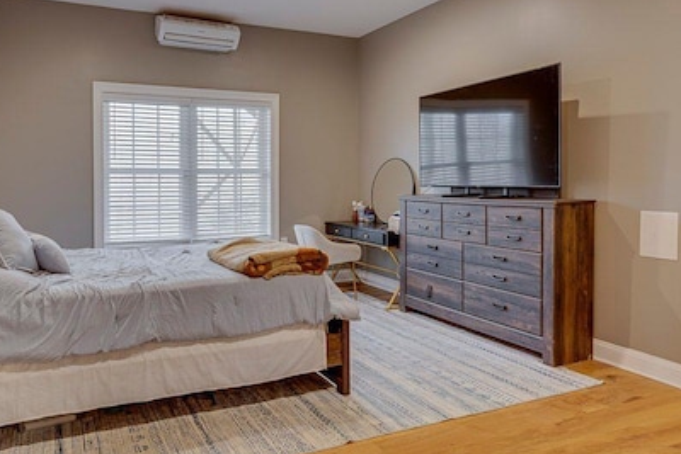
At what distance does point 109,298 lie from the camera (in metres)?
2.21

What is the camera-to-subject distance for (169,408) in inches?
101

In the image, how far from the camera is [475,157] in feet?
13.8

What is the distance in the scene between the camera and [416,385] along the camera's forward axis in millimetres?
3065

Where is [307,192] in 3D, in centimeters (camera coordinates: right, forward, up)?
(-39, 567, 37)

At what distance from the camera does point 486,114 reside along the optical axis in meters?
4.08

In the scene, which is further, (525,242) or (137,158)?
(137,158)

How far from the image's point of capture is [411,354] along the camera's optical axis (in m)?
3.59

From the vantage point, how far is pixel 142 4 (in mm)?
4435

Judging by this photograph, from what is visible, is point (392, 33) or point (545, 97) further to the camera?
point (392, 33)

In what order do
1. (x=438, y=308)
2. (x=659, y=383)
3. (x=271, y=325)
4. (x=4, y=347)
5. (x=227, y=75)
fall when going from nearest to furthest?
1. (x=4, y=347)
2. (x=271, y=325)
3. (x=659, y=383)
4. (x=438, y=308)
5. (x=227, y=75)

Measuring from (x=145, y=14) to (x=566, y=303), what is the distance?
4.18 m

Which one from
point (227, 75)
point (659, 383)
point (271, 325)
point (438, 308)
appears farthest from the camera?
point (227, 75)

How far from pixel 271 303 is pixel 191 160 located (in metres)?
2.86

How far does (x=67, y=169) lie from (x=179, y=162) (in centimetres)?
105

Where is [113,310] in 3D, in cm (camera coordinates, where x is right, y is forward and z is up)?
(-102, 221, -37)

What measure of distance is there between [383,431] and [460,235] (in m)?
1.96

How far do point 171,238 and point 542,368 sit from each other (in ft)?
11.0

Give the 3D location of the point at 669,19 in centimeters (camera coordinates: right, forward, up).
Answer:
(184, 334, 119)

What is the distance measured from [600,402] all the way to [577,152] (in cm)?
167

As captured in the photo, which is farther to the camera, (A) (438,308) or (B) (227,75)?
(B) (227,75)

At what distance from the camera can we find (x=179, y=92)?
16.0 ft

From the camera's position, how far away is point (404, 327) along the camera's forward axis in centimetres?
421
